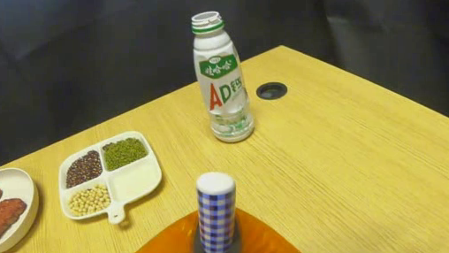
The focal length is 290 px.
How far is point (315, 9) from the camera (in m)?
0.774
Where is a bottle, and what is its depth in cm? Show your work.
Location: (216, 54)
Opposite edges: (198, 82), (240, 71)
Size in pixels = √((240 − 198)² + (82 − 71)²) = 43 px
True size ≈ 5.1 cm
Depth = focal length × true size / size in pixels = 290 × 5.1 / 43 = 34.4 cm
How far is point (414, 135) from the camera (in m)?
0.310
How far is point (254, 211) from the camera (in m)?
0.284
